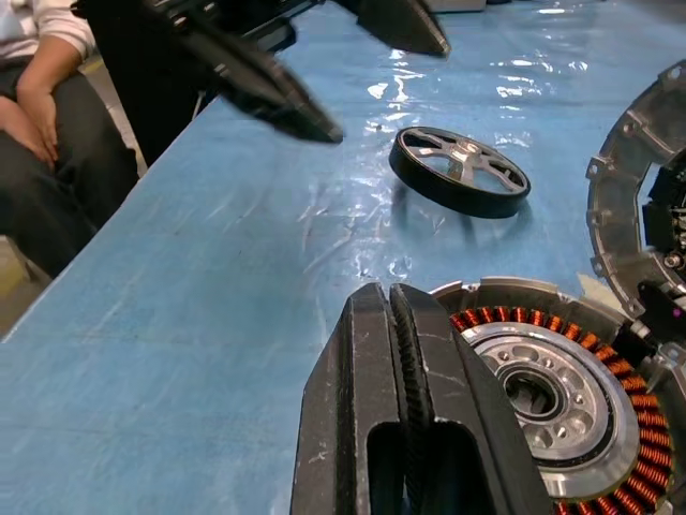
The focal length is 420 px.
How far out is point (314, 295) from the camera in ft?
0.661

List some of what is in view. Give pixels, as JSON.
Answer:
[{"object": "seated person", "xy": [38, 130]}]

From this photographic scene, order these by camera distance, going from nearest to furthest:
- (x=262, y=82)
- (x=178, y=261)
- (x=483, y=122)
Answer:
(x=262, y=82)
(x=178, y=261)
(x=483, y=122)

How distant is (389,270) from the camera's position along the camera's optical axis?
21.5 cm

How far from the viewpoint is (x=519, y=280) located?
6.39 inches

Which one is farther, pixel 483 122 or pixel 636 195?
pixel 483 122

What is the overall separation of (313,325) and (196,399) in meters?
0.056

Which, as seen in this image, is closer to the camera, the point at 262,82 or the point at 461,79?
the point at 262,82

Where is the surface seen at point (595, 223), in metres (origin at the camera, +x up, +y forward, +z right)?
(0.012, 0.146, 0.089)

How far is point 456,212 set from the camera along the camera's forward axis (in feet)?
0.832

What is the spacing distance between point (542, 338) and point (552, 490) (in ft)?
0.171

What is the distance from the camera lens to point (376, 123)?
34.4 cm

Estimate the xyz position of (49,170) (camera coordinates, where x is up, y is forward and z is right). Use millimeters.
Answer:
(180, 852, -585)

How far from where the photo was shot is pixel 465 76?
425 millimetres

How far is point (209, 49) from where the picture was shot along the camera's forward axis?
0.528 feet

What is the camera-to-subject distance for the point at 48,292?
8.10 inches

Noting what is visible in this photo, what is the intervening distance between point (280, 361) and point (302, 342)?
13 millimetres

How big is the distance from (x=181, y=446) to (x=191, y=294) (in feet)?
0.249
